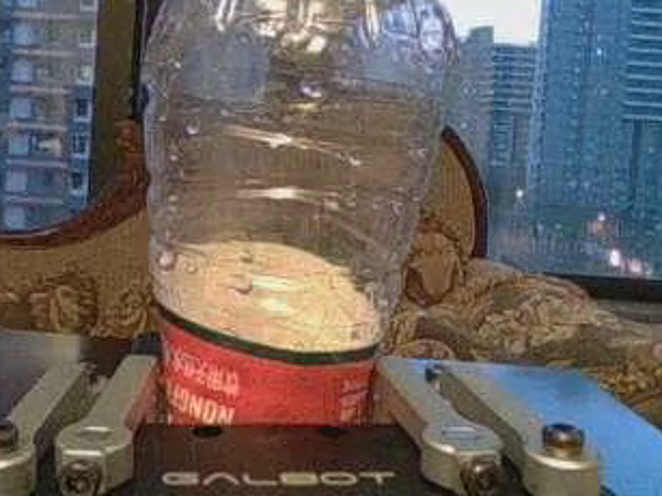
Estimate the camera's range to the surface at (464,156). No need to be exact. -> 1.8 metres
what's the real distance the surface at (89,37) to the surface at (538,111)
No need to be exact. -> 1.3 metres
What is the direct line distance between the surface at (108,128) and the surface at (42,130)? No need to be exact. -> 0.2 metres
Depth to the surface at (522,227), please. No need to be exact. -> 2.5 metres
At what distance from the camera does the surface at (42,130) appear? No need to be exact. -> 2.3 metres
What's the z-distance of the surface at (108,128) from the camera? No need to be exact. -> 2.3 metres
